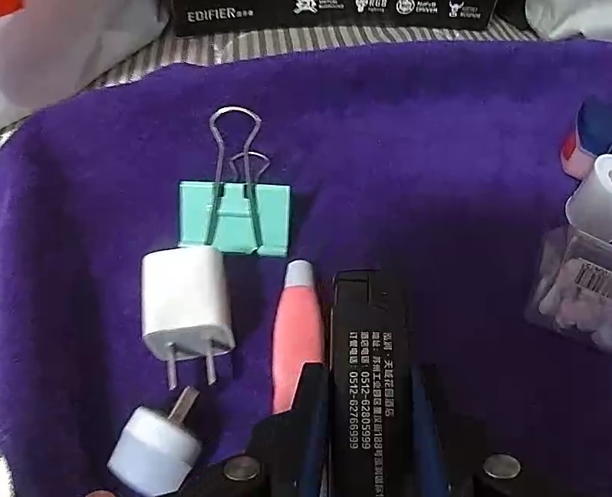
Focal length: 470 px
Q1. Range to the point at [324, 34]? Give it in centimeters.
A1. about 27 cm

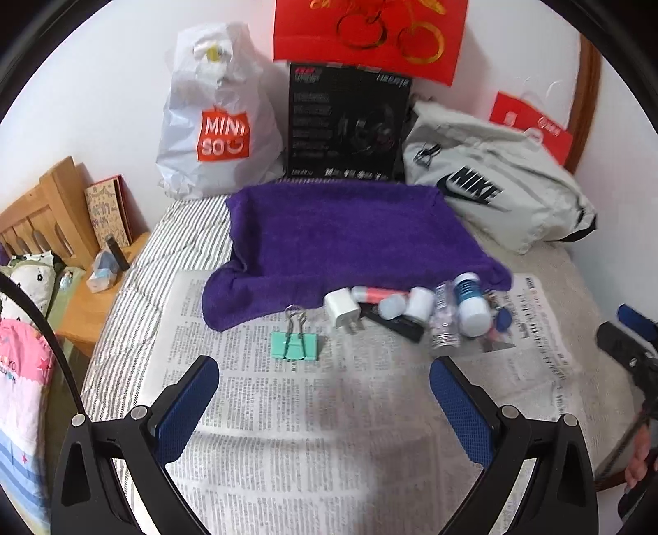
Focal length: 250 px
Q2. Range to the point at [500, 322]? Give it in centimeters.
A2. about 23 cm

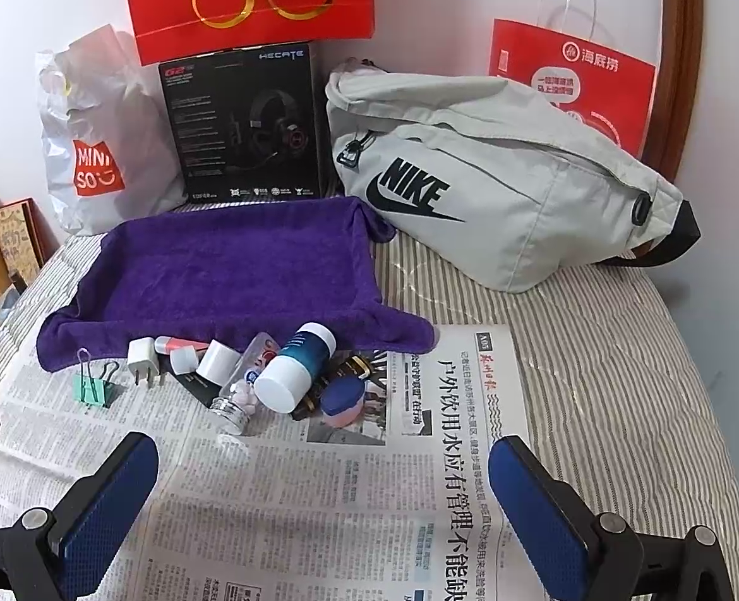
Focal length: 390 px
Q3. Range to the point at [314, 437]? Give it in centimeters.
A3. about 28 cm

